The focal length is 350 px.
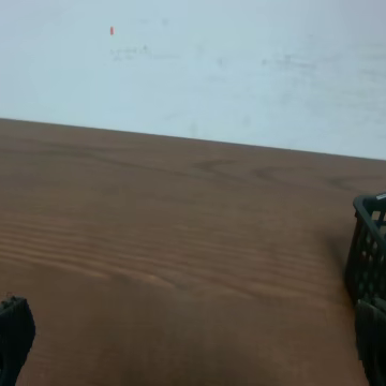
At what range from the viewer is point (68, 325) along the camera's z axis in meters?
0.280

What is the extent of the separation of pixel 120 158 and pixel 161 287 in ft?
0.891

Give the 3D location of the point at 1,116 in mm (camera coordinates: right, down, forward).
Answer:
(-358, -143, 644)

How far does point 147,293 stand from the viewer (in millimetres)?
315

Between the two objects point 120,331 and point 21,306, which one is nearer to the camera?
point 21,306

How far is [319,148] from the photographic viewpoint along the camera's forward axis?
60.3 cm

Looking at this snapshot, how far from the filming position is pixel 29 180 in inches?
18.29

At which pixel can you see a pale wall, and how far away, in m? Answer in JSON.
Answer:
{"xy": [220, 64], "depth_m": 0.549}

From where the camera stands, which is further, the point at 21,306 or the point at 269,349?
the point at 269,349

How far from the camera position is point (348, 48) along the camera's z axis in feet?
1.689

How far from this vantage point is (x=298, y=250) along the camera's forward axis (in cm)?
38.4

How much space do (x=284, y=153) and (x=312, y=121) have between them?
0.069 metres

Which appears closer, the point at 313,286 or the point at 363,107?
the point at 313,286

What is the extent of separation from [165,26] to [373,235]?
0.425 m

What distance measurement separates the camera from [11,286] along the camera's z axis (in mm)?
309

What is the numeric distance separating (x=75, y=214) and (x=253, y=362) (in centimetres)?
25.6

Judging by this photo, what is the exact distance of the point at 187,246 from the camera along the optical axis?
37.5 cm

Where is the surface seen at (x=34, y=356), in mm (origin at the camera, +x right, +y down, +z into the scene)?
(-118, 121, 255)
